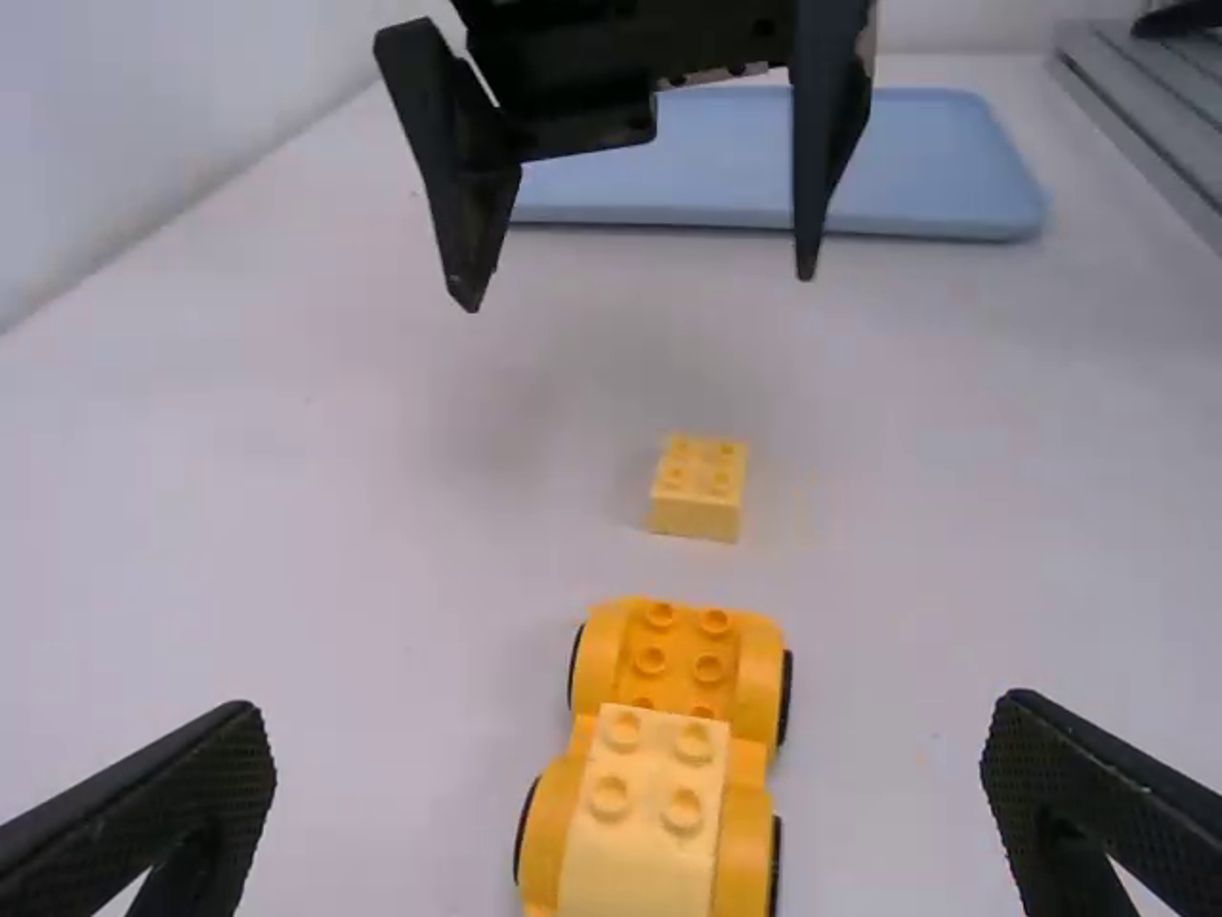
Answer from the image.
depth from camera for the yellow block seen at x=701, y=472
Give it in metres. about 0.274 m
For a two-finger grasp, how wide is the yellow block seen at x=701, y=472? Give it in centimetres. about 3.1 cm
